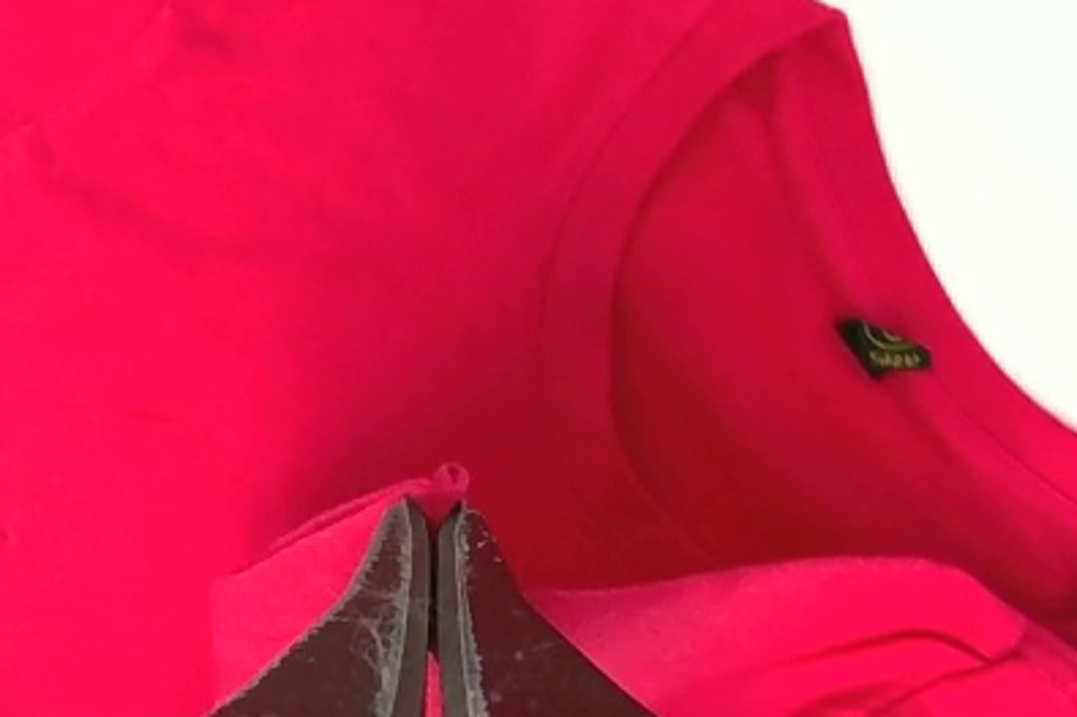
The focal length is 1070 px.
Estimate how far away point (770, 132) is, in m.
0.254
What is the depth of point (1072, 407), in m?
0.244
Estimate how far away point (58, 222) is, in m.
0.315
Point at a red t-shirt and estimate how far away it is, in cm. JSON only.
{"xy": [295, 145], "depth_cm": 29.2}
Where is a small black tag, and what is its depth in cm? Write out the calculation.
Position in the image: (882, 350)
Edges: (841, 335), (918, 370)
Size in the image = √((918 − 841)² + (370 − 335)²) = 85 px
True size ≈ 1.9 cm
Depth = focal length × true size ÷ size in the image = 1070 × 1.9 ÷ 85 = 23.9 cm
